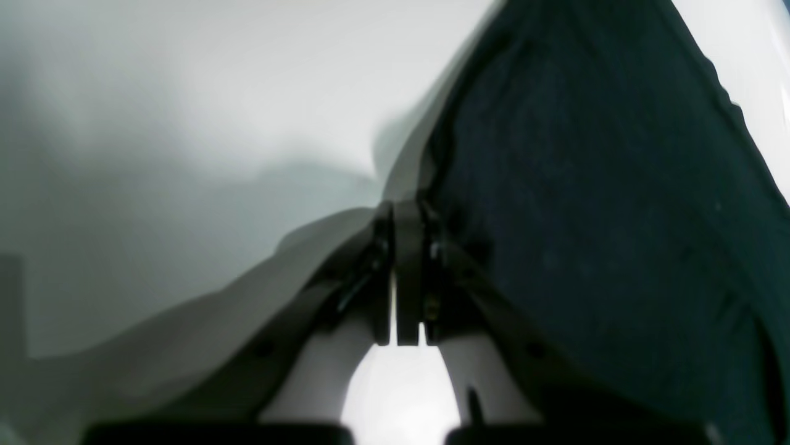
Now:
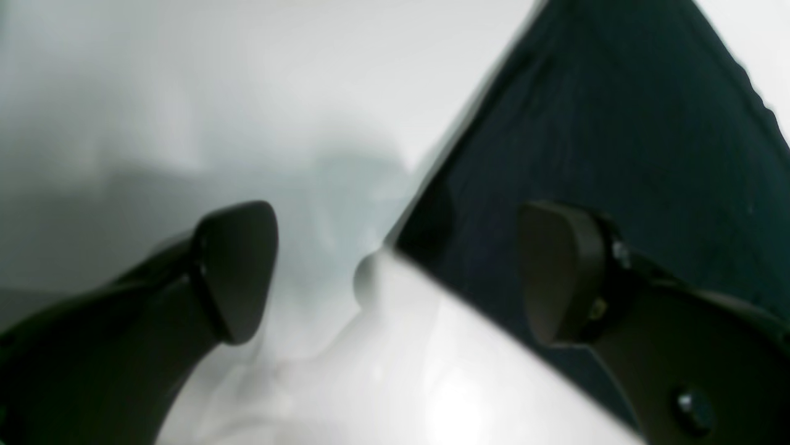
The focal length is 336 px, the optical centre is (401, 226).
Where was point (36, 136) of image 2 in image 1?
out of view
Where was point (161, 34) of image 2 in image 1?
out of view
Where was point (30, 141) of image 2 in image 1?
out of view
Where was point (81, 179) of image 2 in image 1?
out of view
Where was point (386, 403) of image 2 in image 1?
out of view
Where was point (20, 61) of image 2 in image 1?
out of view
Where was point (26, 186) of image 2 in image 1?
out of view
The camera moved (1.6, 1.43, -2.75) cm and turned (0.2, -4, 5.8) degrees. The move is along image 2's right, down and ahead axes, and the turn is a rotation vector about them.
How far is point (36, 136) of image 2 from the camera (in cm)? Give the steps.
Same point in image 1: out of view, so can't triangulate
Depth: about 10.5 cm
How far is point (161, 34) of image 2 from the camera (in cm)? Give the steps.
Same point in image 1: out of view, so can't triangulate
Depth: about 12.2 cm
